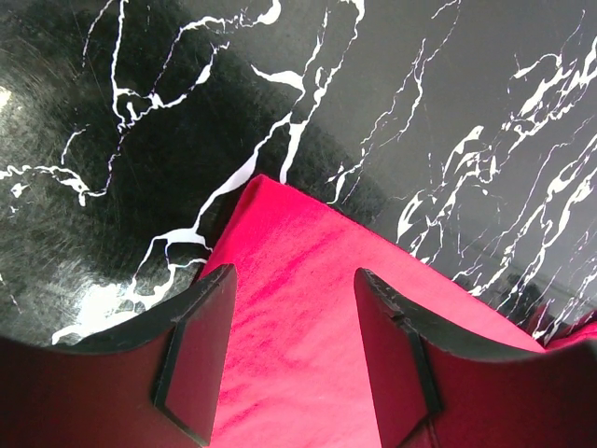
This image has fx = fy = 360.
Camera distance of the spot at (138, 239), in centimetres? approx. 13.8 cm
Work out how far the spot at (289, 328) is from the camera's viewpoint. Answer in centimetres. approx. 19.4 cm
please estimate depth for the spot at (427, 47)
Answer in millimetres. approx. 166 mm
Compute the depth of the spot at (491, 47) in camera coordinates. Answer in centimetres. approx. 18.4 cm
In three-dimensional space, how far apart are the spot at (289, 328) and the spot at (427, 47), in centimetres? approx. 15.4 cm
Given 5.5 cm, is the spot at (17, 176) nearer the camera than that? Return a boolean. false
